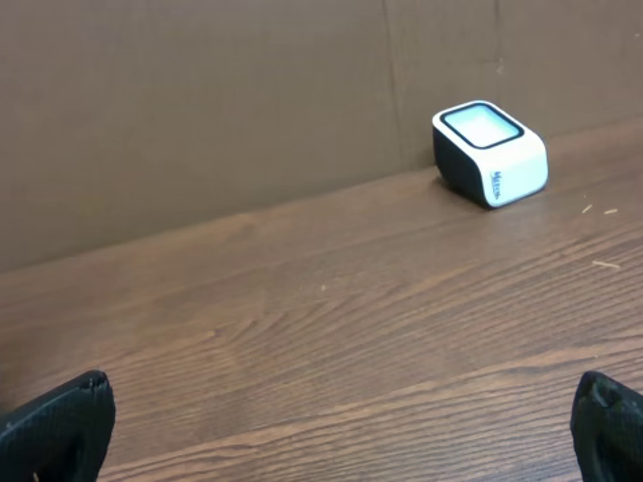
Operator: Camera distance of the spot at (590, 279)? Answer in meters. A rough figure will do. Tell me briefly.
Robot: Depth: 0.35 metres.
Operator: Could you tell me how far apart the spot at (70, 232) and the spot at (359, 109) really are? Answer in meters. A rough figure will do. Tell me briefly.
Robot: Roughly 0.46 metres in a straight line.
Operator: i need the depth for the spot at (70, 232)
Answer in meters. A rough figure will do. Tell me briefly.
Robot: That's 0.65 metres.
Operator: For this photo, is the spot at (295, 379) or the spot at (247, 115) closer to the camera? Tell me briefly.
Robot: Should be the spot at (295, 379).
Operator: distance from the spot at (590, 279) to the spot at (295, 379)? Answer in meters. A rough figure will do. Tell me briefly.
Robot: Around 0.26 metres, point to point.
